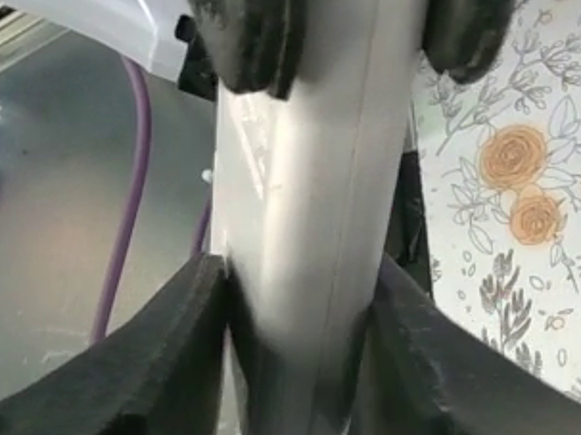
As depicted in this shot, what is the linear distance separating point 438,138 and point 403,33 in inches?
15.72

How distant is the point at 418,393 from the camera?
83 millimetres

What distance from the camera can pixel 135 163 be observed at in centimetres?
64.7

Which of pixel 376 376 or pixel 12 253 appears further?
pixel 12 253

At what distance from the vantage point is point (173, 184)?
23.89 inches

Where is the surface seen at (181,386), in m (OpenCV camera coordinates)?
(-0.012, 0.019, 0.094)

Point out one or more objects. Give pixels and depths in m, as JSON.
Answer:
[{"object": "remote", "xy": [348, 77], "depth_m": 0.092}]

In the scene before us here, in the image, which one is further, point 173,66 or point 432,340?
point 173,66

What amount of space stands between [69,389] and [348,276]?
4.2 centimetres

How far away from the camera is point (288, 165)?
102mm

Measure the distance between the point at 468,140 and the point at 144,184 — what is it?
263mm

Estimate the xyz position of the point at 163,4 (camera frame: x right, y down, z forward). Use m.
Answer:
(-0.061, -0.103, 0.396)

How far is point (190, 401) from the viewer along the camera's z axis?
92 mm

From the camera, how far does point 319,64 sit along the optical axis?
91 millimetres

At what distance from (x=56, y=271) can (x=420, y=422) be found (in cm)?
61.0

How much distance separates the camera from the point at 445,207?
46.0 cm

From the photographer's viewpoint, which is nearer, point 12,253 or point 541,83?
point 541,83

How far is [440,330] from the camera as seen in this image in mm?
102
